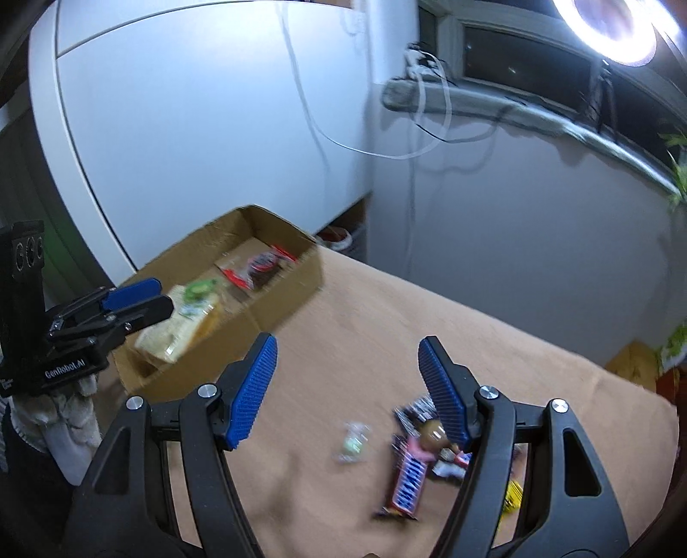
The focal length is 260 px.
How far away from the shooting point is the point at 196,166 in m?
0.319

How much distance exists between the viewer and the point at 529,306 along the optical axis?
0.625 meters

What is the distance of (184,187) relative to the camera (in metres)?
0.319

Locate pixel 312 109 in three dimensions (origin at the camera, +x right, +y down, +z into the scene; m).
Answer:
(-0.065, -0.318, 0.446)

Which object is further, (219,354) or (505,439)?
(219,354)

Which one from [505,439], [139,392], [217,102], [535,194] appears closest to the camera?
[505,439]

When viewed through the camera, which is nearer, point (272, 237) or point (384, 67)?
point (272, 237)

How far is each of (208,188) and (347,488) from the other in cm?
41.7

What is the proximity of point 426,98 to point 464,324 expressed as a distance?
0.498 meters

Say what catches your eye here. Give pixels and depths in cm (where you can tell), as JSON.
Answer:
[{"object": "long chocolate bar", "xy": [406, 483], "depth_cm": 14.7}, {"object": "small clear-wrapped sweet", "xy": [352, 442]}, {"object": "tan-covered table", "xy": [387, 326], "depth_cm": 27.4}]

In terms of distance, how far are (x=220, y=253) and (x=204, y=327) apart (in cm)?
14.4

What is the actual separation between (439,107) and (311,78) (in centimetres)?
28.1

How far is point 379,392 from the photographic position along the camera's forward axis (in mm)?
224

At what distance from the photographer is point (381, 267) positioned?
93.4 cm

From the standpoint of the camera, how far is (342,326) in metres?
0.279

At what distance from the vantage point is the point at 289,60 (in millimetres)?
346

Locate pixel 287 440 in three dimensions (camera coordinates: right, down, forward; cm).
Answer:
(-5.2, 14.8, 19.4)

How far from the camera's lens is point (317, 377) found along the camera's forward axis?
0.239 meters
